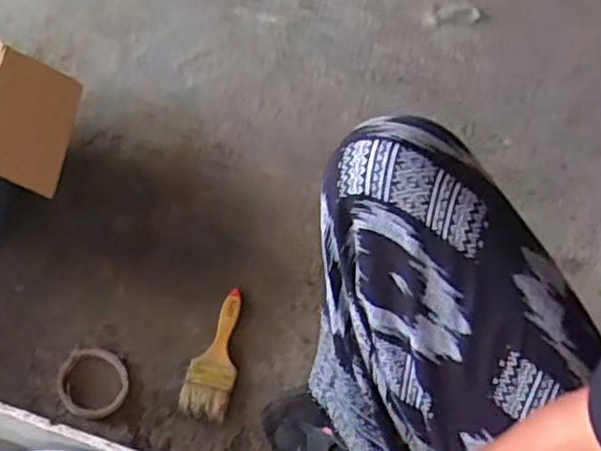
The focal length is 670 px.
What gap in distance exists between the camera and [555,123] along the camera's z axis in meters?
1.213

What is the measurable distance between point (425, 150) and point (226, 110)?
0.710 metres

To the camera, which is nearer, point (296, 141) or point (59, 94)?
point (59, 94)

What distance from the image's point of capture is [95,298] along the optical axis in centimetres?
87.0

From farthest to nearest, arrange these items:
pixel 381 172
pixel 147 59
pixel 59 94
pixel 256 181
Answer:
pixel 147 59 → pixel 256 181 → pixel 59 94 → pixel 381 172

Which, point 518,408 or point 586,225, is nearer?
point 518,408

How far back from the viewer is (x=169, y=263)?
3.016ft

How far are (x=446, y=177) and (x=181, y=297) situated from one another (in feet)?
1.758

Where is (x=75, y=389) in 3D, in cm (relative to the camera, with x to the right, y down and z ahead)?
(-26.9, 19.6, 79.1)

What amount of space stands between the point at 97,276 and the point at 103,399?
0.537 feet

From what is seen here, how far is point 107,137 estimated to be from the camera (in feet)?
3.529

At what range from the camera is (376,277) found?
0.480m

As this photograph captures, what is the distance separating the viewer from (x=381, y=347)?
1.640ft

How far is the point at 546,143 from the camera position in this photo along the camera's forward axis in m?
1.208

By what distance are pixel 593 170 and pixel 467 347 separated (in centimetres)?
84.3

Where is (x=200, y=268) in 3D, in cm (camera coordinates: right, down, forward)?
(-13.9, 6.0, 93.4)

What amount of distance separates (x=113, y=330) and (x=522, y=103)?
90.2 centimetres

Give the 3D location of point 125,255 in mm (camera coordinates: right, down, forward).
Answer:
(-236, 41, 899)

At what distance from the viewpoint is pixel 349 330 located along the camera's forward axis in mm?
564

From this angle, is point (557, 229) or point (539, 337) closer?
point (539, 337)

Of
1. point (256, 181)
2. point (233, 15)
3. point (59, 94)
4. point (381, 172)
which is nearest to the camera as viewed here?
point (381, 172)

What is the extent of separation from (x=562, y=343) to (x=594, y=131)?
852 mm

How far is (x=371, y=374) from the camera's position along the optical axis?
0.571 meters
